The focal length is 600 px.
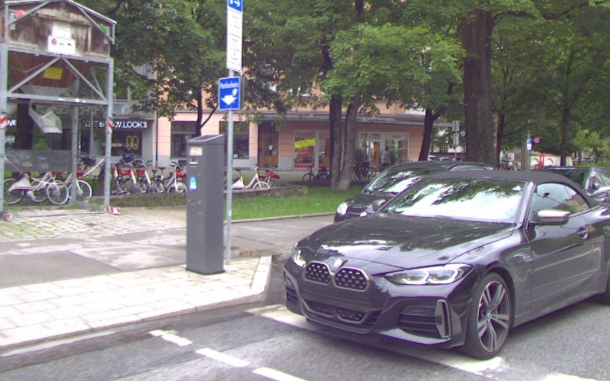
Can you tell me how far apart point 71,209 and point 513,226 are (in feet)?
33.3

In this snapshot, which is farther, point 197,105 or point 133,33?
point 197,105

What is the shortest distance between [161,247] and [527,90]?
2345cm

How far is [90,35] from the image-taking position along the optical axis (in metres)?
12.3

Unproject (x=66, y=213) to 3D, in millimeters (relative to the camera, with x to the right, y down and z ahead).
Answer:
(-4979, 464, 12039)

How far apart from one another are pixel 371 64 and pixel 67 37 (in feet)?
26.5

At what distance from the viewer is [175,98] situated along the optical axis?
21907mm

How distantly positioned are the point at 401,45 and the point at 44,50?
9515 mm

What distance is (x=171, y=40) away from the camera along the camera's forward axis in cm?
1552

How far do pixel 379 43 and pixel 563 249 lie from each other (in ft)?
37.1

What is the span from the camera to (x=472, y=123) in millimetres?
22446

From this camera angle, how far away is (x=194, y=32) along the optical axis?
15.1 metres

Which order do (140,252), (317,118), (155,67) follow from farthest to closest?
1. (317,118)
2. (155,67)
3. (140,252)

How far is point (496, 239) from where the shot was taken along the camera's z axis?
5016 mm

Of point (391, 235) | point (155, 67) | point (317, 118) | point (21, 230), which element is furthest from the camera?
point (317, 118)

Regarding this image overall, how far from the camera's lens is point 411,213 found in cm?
596

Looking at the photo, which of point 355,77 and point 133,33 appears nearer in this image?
point 133,33

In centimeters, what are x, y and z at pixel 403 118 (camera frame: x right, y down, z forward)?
(707, -507, 4449)

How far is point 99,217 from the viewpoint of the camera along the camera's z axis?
1170 cm

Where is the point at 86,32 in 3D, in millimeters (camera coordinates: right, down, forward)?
(-4672, -3243, 12212)

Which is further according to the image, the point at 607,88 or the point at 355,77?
the point at 607,88

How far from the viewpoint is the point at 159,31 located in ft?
51.8

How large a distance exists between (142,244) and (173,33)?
7.22 meters
